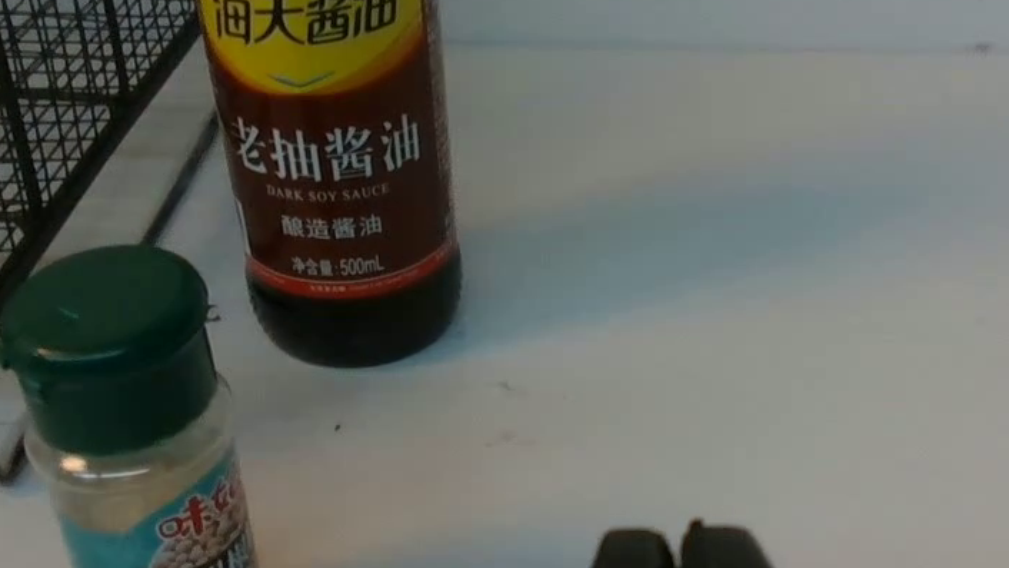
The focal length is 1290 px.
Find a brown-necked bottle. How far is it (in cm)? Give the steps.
Location: (323, 79)
Endpoints: (210, 63), (436, 44)
Apparent size = √((436 - 210)² + (63 - 44)²) = 227 px
Actual size ≈ 5.9 cm
Depth = focal length × actual size / apparent size = 1290 × 5.9 / 227 = 33.5 cm
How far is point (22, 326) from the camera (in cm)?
23.7
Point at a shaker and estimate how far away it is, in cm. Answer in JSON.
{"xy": [152, 494], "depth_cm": 24.7}
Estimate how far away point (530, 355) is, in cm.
40.3
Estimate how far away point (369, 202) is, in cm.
36.3
